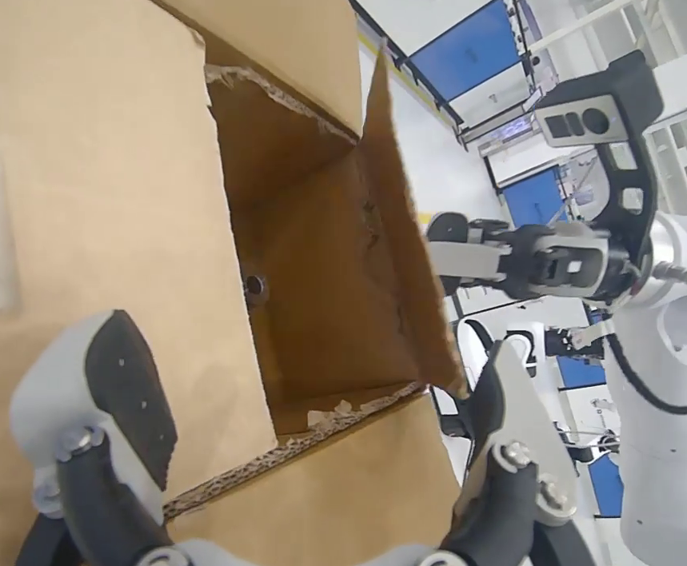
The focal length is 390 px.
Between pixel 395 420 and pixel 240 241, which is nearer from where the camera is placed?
pixel 395 420

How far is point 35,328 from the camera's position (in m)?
0.103

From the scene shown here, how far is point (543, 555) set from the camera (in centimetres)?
7.4

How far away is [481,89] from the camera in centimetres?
424.4

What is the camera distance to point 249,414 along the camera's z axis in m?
0.169

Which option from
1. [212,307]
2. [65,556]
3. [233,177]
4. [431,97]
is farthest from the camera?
[431,97]

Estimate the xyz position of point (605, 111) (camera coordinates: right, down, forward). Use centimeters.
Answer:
(15.0, -9.8, 24.1)

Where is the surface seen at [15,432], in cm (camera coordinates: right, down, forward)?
(-7.0, 3.1, 6.9)

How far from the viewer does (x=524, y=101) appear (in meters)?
4.587

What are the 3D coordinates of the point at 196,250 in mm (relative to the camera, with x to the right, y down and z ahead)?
(-66, -15, 169)

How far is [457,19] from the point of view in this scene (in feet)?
10.286

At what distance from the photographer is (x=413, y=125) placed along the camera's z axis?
3516mm

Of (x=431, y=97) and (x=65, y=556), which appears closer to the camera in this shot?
(x=65, y=556)

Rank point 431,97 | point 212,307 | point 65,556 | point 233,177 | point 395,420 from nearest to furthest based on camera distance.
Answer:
1. point 65,556
2. point 212,307
3. point 395,420
4. point 233,177
5. point 431,97

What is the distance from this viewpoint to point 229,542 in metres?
0.130

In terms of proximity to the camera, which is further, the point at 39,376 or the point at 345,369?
the point at 345,369

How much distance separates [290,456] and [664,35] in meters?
6.222

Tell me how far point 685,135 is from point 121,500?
6.516 m

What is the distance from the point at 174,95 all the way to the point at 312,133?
0.513 ft

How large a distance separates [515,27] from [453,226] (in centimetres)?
397.9

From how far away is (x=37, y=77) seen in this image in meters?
0.127

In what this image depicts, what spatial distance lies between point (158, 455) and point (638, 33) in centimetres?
622.8
